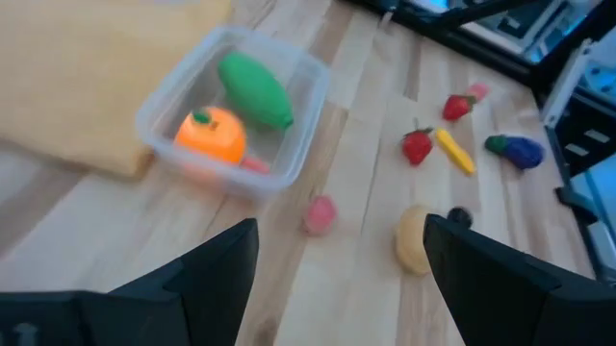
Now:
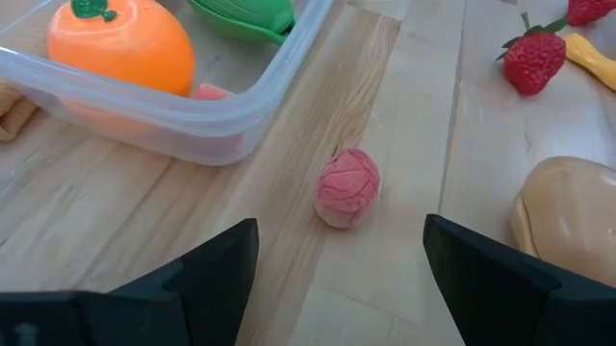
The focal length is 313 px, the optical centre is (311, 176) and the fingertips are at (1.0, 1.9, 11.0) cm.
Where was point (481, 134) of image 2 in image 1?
[388, 186]
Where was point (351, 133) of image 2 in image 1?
[320, 182]
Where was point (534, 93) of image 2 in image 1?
[417, 164]
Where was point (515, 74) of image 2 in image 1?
[408, 153]
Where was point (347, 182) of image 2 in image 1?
[322, 212]
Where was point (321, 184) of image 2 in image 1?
[309, 212]
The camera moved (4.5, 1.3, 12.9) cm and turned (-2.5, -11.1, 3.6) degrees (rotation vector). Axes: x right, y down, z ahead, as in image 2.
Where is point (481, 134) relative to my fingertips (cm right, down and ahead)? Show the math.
Same point in image 1: (388, 186)
Lens distortion: small
Corrected for the turn = (388, 186) rotated by (2.5, 11.1, -3.6) degrees = (456, 165)
Disparity in y = 165 − 134 = 31 px
Pixels from centre = 165 − 176 = -11 px
Depth = (focal length × move down − pixels from centre × move ahead) / disparity = (313 × 1.3 − (-11) × 12.9) / 31 = (406.9 − (-141.9)) / 31 = 548.8 / 31 = 17.7 cm
Right of the camera = (x − centre x) × depth / focal length = (481 − 311) × 17.7 / 313 = 9.6 cm
Down from the camera = (y − centre y) × depth / focal length = (134 − 176) × 17.7 / 313 = -2.4 cm
From the fingertips = (right, down, depth) − fingertips = (9.6, -2.4, 17.7) − (1.0, 1.9, 11.0) = (8.6, -4.3, 6.7) cm
Would closing now pinch that exact spot? no
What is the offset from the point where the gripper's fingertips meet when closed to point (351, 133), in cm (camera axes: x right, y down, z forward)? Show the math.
Same point in image 1: (320, 182)
Lens distortion: small
Corrected for the turn = (320, 182) rotated by (2.5, 11.1, -3.6) degrees = (382, 166)
Disparity in y = 166 − 133 = 33 px
Pixels from centre = 166 − 176 = -10 px
Depth = (focal length × move down − pixels from centre × move ahead) / disparity = (313 × 1.3 − (-10) × 12.9) / 33 = (406.9 − (-129)) / 33 = 535.9 / 33 = 16.2 cm
Right of the camera = (x − centre x) × depth / focal length = (351 − 311) × 16.2 / 313 = 2.1 cm
Down from the camera = (y − centre y) × depth / focal length = (133 − 176) × 16.2 / 313 = -2.2 cm
From the fingertips = (right, down, depth) − fingertips = (2.1, -2.2, 16.2) − (1.0, 1.9, 11.0) = (1.1, -4.1, 5.2) cm
Would closing now pinch that exact spot? no
